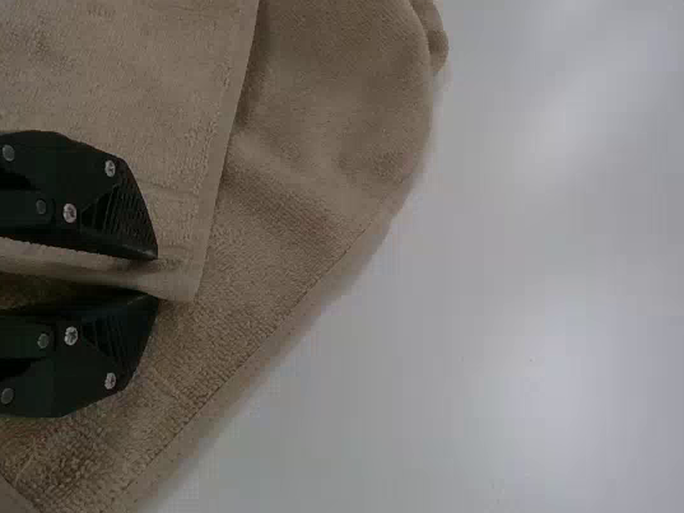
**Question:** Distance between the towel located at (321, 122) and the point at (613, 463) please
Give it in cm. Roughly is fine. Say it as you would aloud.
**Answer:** twenty-three centimetres

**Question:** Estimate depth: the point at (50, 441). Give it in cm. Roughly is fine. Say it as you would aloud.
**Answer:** sixteen centimetres

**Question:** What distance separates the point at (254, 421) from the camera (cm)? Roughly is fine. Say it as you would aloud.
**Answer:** nineteen centimetres

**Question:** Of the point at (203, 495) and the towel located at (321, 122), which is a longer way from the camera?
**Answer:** the towel located at (321, 122)

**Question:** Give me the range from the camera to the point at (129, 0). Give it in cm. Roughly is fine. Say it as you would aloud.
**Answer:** twenty-seven centimetres

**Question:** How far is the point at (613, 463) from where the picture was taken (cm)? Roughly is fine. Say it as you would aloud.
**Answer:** twenty-four centimetres

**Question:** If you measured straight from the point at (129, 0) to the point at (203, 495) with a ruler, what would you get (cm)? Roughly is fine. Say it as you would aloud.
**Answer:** twenty-five centimetres

